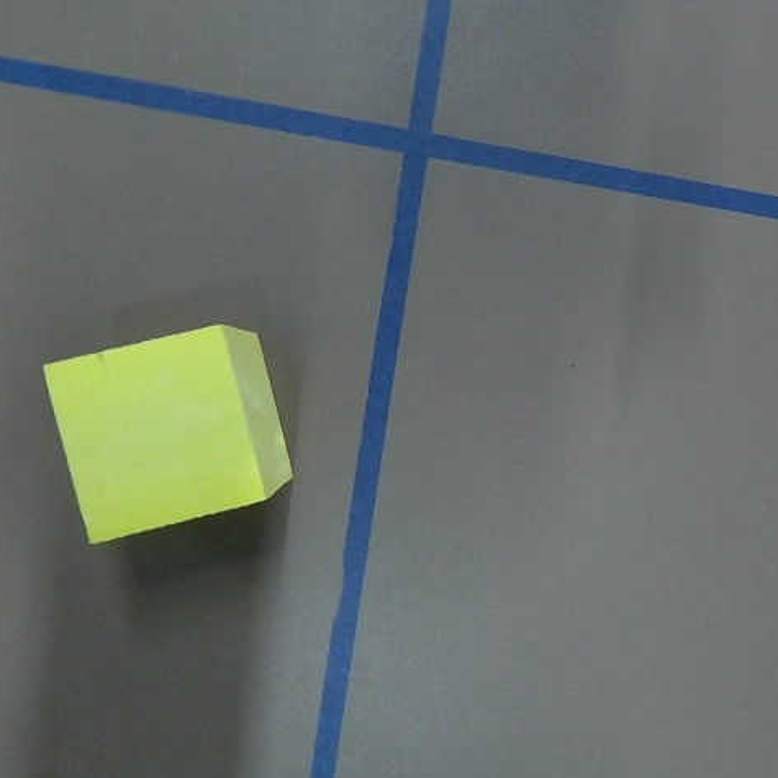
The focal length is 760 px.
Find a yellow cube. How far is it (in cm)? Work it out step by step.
Position in the image: (167, 421)
Edge pixels: (66, 454), (274, 402)
Span in the image = sqrt((274 - 66)^2 + (454 - 402)^2) = 214 px
True span ≈ 7.6 cm
Depth = focal length * true span / span in the image = 760 * 7.6 / 214 = 27.0 cm
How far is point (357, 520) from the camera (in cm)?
32.2
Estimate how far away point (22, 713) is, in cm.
30.9
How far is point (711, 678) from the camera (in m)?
0.341
